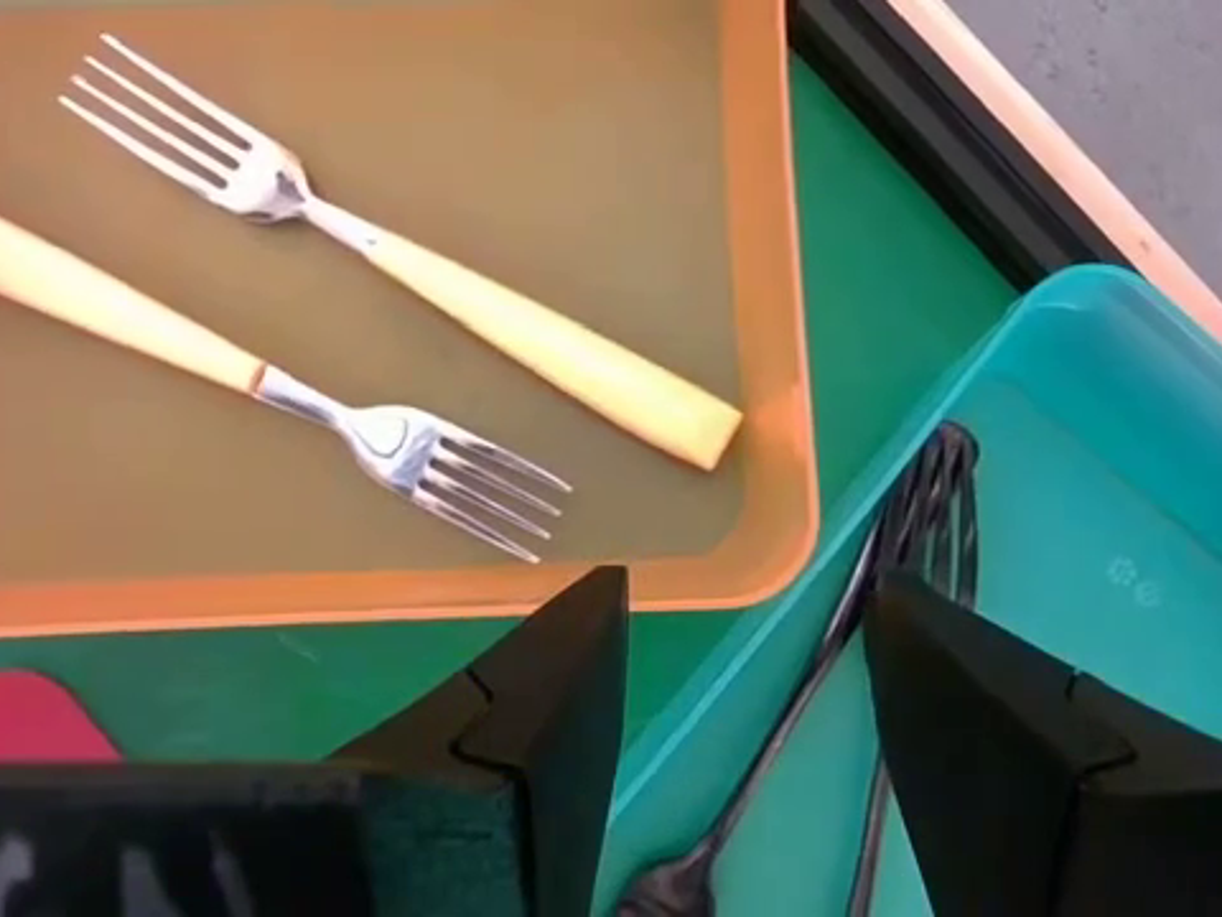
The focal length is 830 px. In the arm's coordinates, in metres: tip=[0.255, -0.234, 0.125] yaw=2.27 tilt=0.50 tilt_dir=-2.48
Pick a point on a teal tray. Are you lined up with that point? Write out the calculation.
Teal tray: pixel (1167, 533)
Going straight down, the gripper lands at: (714, 596)
Offset right in the picture ≈ 0.134 m
Offset up in the picture ≈ 0.017 m
Picture right, in the arm's axes = (cos(yaw), sin(yaw)) = (cos(2.27), sin(2.27)) = (-0.644, 0.765)
Picture up, in the arm's axes = (-sin(yaw), cos(yaw)) = (-0.765, -0.644)
Move = offset right * picture right + offset up * picture up = 0.134 * (-0.644, 0.765) + 0.017 * (-0.765, -0.644) = (-0.099, 0.092) m
Target = tip + move = (0.255, -0.234) + (-0.099, 0.092) = (0.156, -0.142) m
Distance to move = sqrt((-0.099)^2 + 0.092^2) = 0.135 m
Lined up (within 0.02 m)? 0.135 >= 0.02, so no
